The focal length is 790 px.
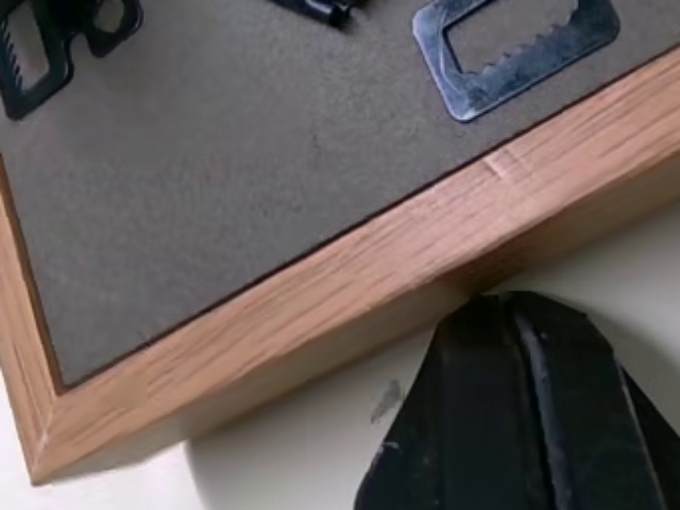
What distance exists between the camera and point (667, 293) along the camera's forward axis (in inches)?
3.54

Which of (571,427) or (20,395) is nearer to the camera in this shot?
(571,427)

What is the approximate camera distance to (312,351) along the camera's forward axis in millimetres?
96

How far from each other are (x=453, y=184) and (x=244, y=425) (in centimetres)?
5.9

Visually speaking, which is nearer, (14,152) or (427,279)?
(427,279)

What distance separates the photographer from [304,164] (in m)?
0.094

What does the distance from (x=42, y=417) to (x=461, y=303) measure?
0.189 feet

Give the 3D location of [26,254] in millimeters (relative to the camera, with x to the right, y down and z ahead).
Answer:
(-44, 0, 116)

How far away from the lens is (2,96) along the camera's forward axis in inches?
4.89

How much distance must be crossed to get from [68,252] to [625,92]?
0.076 m

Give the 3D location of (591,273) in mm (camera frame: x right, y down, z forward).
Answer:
(31, 2, 95)

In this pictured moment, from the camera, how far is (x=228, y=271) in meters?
0.097

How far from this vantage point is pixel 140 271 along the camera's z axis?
10.4cm

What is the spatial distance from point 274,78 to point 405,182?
2.4 cm

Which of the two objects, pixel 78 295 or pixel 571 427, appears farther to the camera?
pixel 78 295

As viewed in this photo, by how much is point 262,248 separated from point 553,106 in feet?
0.124

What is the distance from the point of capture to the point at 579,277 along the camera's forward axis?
95 millimetres

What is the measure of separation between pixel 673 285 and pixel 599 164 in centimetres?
2.4

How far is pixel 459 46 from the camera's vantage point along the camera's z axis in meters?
0.085

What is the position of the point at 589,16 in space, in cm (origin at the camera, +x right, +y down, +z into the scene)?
(2.5, -2.4, 7.8)

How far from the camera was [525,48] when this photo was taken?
81mm
